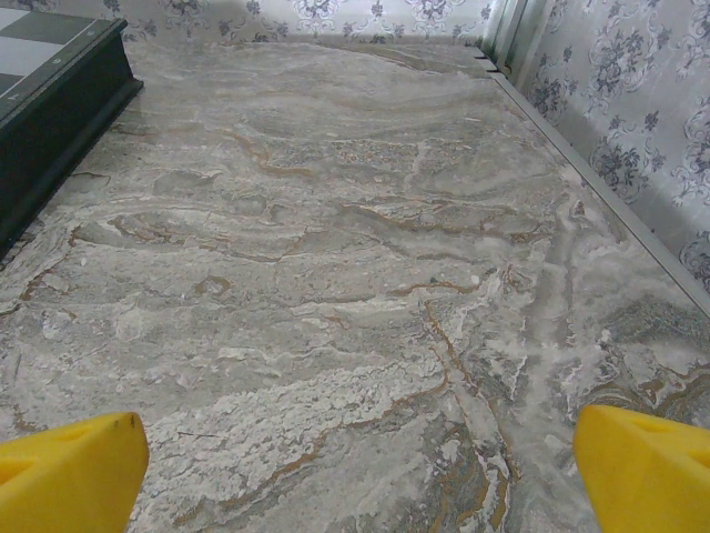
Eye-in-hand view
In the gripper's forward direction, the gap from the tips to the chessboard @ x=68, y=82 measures 180 millimeters.
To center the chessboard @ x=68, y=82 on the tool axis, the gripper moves 154 millimeters to the left and 63 millimeters up.
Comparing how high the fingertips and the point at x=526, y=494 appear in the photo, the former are higher.
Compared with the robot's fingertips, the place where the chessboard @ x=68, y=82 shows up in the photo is higher.
